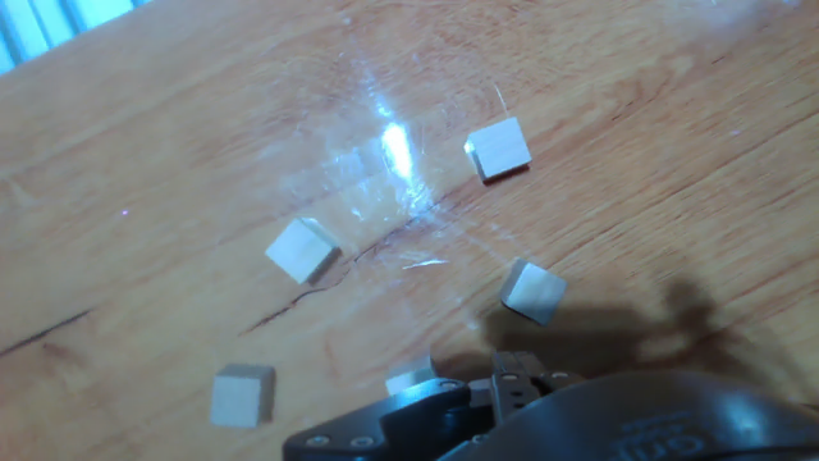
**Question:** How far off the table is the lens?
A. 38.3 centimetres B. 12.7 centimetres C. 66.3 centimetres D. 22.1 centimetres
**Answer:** A. 38.3 centimetres

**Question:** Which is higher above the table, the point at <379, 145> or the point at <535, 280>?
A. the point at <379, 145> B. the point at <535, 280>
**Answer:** B. the point at <535, 280>

